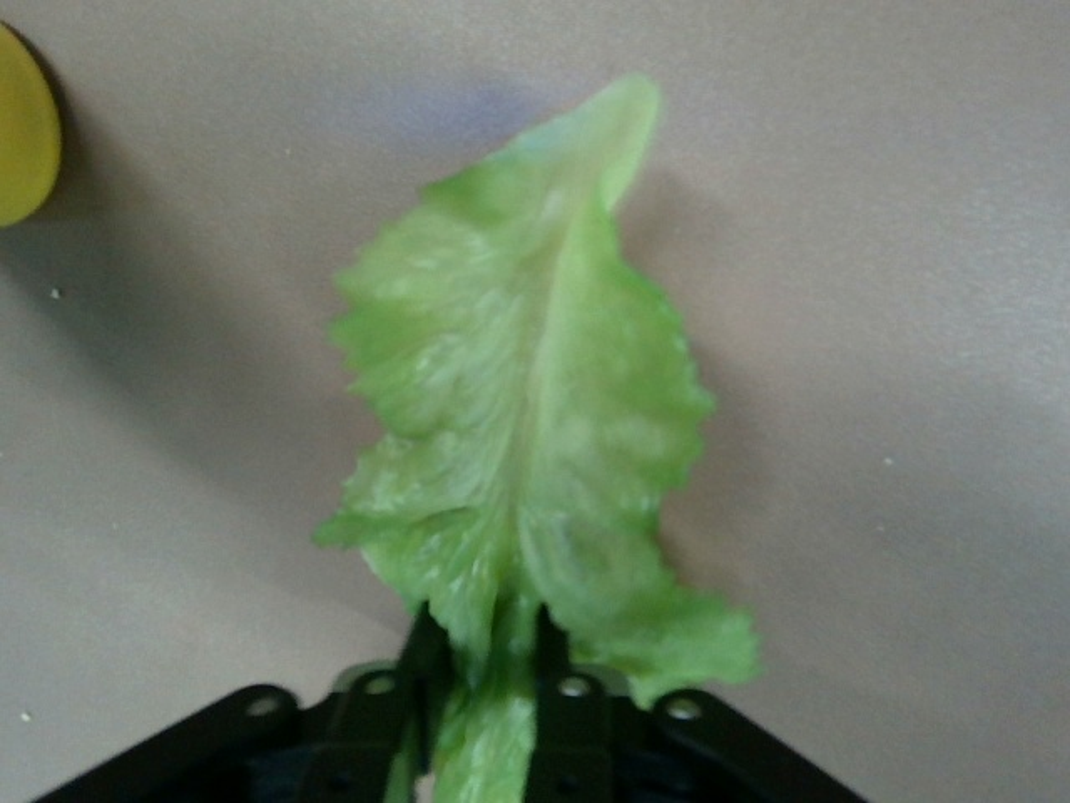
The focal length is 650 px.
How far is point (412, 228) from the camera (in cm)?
12.5
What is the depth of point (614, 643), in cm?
13.0
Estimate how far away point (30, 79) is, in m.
0.134
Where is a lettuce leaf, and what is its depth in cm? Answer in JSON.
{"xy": [525, 368], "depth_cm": 12.2}
